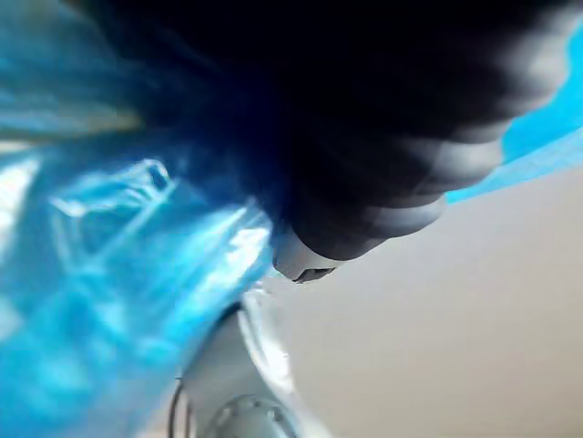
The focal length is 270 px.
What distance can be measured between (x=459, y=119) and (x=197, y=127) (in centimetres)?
6.5

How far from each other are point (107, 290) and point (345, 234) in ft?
0.24

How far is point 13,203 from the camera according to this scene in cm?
6.4

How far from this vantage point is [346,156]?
69mm

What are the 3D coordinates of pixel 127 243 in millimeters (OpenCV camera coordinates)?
(-46, 4, 74)

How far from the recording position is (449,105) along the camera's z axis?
0.203 ft

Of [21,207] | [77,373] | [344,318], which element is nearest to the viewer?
[21,207]

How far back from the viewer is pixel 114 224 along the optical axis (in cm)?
7.3

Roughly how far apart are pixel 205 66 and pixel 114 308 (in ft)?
0.23

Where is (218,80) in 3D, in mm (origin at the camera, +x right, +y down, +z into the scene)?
(-20, -37, 70)

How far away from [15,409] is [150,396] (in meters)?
0.04

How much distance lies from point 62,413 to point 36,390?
15 millimetres

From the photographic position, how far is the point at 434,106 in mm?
62

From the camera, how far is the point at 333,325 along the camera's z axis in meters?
0.46

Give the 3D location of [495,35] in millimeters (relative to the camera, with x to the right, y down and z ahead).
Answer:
(33, -32, 46)

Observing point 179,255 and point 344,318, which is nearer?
point 179,255

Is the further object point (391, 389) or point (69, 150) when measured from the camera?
point (391, 389)

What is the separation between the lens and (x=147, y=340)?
3.46 inches

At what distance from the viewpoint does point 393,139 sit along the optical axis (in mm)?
63

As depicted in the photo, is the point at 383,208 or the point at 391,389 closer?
the point at 383,208

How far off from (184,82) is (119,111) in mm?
19

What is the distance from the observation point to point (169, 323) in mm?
88

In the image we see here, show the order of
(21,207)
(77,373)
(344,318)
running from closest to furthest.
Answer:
(21,207), (77,373), (344,318)
